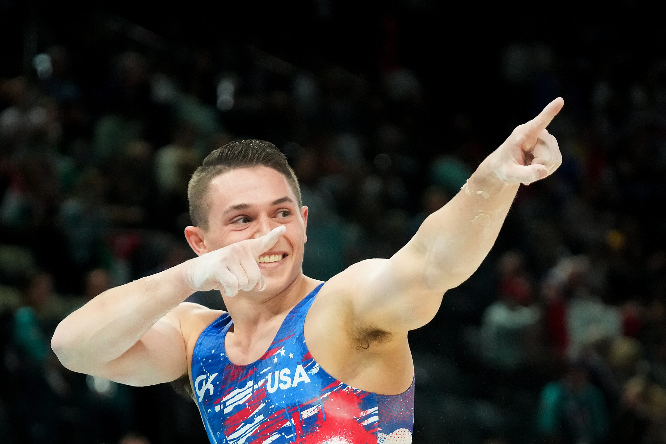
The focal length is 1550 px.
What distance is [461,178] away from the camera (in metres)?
15.9

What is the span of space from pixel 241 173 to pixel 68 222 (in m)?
8.49

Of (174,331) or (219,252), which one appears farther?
(174,331)

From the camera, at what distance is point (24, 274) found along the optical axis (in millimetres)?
13289

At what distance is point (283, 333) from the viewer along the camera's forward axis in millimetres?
5406

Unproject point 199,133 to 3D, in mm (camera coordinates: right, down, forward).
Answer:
(-1391, -919, 16172)

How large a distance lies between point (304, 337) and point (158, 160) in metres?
10.1

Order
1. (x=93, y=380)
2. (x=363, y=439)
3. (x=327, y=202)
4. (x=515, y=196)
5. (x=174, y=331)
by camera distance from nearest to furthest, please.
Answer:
1. (x=515, y=196)
2. (x=363, y=439)
3. (x=174, y=331)
4. (x=93, y=380)
5. (x=327, y=202)

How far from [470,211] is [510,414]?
27.8ft

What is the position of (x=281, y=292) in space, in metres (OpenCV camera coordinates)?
(-0.19, 0.26, 5.80)

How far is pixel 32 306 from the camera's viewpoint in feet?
42.0

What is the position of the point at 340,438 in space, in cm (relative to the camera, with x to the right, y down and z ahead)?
(3, 70, 505)

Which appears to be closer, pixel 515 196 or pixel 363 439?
pixel 515 196

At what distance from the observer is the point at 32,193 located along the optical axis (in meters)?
14.3

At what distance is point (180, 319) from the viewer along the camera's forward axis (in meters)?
6.41

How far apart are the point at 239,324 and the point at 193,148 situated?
9.70m

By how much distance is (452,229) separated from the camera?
4.14 m

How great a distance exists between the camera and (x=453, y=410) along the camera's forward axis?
39.4 ft

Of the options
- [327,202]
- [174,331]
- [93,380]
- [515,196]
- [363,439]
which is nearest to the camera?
[515,196]

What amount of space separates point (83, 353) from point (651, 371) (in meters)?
9.08

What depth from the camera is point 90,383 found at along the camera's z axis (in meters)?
12.2

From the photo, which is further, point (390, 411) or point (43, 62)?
point (43, 62)

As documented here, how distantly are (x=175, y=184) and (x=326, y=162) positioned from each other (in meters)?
2.13
